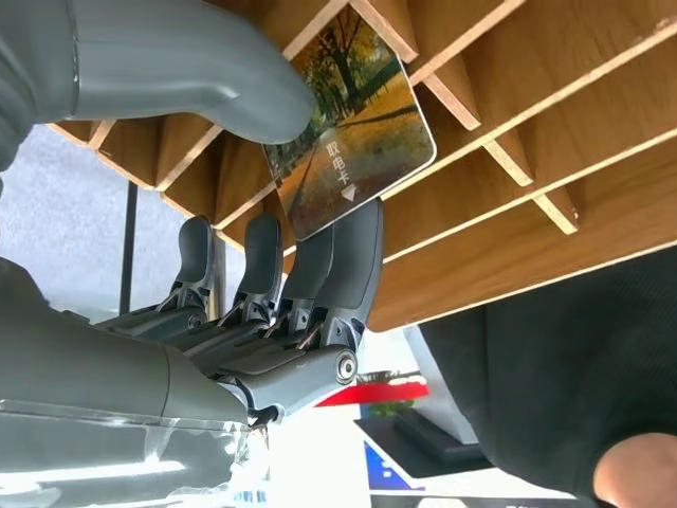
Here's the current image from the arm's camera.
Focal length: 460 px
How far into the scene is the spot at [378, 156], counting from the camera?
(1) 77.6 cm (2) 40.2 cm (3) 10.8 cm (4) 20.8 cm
3
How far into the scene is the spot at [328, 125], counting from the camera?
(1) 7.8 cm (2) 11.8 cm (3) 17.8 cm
2
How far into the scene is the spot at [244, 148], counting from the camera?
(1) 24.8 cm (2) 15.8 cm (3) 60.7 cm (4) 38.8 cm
2
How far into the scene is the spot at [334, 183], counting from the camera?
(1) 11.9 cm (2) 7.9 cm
1
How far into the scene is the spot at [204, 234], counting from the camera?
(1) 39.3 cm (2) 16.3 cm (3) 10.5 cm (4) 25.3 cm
2
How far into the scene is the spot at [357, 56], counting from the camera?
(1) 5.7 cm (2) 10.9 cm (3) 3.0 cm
2
